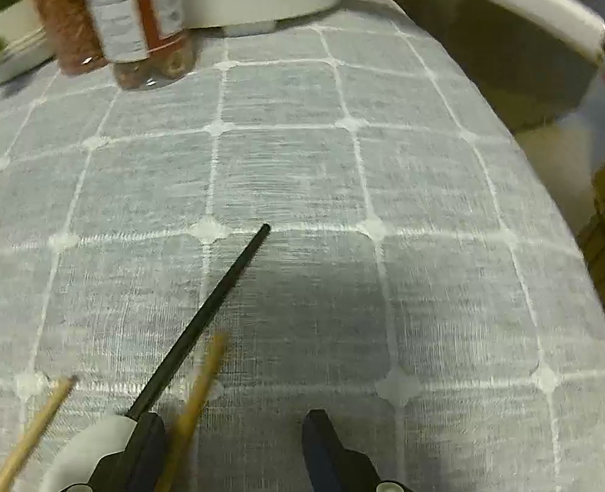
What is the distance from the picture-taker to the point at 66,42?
0.22 metres

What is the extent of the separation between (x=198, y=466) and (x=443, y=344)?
3.94 inches

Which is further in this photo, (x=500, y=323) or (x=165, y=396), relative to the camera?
(x=500, y=323)

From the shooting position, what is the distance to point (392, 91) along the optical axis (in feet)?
0.74

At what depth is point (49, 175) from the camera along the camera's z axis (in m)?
0.18

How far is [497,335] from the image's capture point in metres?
0.14

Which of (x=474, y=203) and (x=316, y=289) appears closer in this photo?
(x=316, y=289)

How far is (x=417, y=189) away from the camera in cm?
17.8

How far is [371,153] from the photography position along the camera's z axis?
0.622 ft

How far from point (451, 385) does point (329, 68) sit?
204 mm

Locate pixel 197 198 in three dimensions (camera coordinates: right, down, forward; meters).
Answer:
(-0.047, -0.023, 0.167)

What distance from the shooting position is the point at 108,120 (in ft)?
0.66

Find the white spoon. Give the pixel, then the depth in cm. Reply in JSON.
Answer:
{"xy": [87, 453], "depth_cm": 9.3}

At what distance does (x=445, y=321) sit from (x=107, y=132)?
0.20 meters

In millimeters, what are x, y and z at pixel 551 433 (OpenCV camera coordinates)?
(106, 66, 115)

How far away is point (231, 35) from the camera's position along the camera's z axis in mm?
261

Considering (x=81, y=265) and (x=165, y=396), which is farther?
(x=81, y=265)

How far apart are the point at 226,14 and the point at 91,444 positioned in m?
0.28
